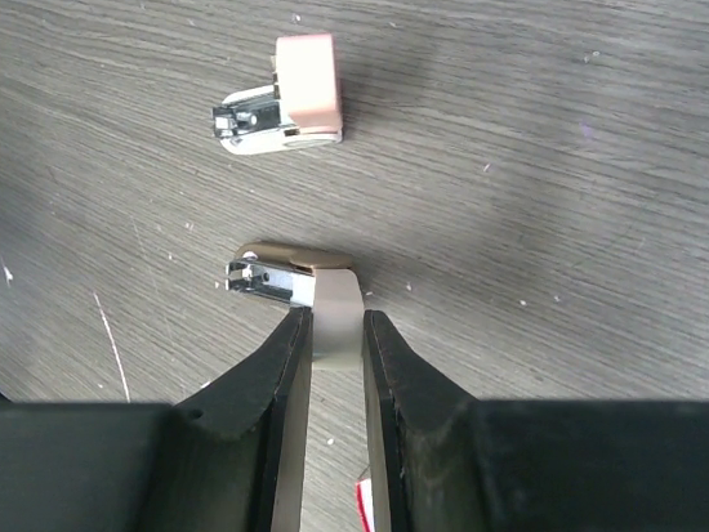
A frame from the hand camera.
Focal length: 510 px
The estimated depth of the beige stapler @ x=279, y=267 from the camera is 218 mm.
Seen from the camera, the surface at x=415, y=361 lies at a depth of 101 mm.
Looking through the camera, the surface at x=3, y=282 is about 354 mm away.
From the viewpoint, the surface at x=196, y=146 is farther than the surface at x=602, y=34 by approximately 87 mm.
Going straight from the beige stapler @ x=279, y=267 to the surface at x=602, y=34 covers 146 mm.
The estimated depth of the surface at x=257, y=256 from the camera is 233 mm.
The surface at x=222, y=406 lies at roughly 77 mm from the camera.
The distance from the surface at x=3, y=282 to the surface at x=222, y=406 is 360 mm.
